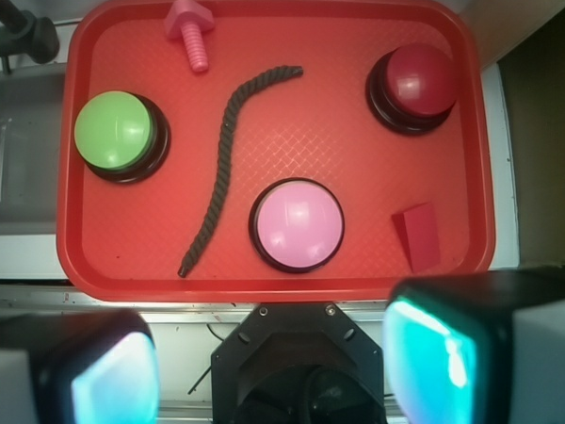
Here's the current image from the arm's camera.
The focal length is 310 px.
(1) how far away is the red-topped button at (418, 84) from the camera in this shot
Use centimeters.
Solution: 27.7cm.
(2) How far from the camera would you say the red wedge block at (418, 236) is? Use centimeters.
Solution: 28.5cm.
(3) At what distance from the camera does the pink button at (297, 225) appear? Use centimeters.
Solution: 25.9cm.
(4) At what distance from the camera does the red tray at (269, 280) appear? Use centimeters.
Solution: 28.8cm.
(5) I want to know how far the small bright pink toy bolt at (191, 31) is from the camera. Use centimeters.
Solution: 28.4cm.
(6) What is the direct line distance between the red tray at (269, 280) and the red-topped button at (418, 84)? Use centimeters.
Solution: 22.3cm.
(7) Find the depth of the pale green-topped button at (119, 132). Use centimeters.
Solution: 26.3cm.
